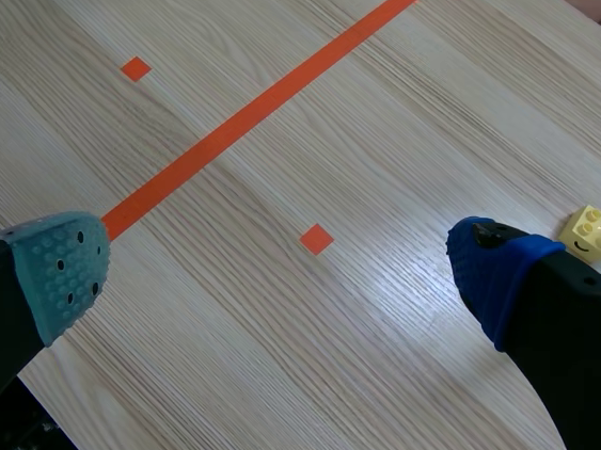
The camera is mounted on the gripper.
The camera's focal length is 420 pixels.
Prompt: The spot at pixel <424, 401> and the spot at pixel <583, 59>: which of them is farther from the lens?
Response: the spot at pixel <583, 59>

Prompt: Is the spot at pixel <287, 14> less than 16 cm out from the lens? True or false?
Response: false

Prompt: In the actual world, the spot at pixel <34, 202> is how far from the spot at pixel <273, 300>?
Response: 19.4 cm

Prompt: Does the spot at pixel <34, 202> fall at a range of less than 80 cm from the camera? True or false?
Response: true

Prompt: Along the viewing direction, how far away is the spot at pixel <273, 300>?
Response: 30.9 cm

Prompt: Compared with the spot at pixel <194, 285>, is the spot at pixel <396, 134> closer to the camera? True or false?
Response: false

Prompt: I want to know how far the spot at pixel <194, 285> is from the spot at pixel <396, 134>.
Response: 21.3 cm

